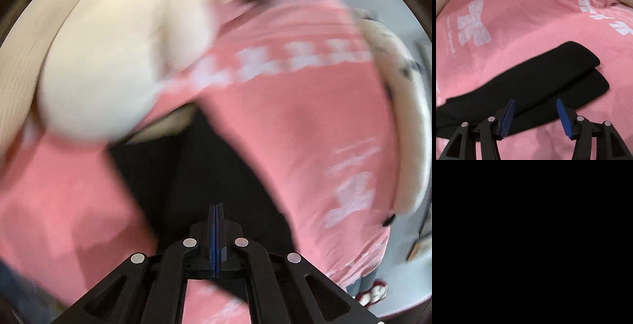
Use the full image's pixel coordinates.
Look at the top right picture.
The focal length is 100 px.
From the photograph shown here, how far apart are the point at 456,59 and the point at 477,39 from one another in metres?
0.21

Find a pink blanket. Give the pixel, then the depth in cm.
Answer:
(529,20), 38.0 cm

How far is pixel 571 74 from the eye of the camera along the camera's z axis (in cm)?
15.4

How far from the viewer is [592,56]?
0.488 ft

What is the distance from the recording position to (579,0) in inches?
12.98

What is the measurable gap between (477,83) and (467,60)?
17.7cm

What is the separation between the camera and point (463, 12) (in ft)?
1.11

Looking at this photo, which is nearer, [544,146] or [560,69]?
[544,146]

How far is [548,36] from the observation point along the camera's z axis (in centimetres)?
30.3

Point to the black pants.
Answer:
[529, 82]

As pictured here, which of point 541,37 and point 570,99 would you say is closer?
point 570,99

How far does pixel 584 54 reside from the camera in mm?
159

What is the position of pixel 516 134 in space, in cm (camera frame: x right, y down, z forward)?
(-3.2, 9.9, 15.3)

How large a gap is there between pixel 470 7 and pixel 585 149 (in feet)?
2.15

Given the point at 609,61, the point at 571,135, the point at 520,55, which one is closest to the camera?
the point at 571,135

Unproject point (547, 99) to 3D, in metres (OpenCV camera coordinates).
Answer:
(0.021, 0.032, 0.157)

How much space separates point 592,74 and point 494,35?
445mm

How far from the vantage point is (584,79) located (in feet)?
0.47

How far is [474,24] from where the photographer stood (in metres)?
0.38
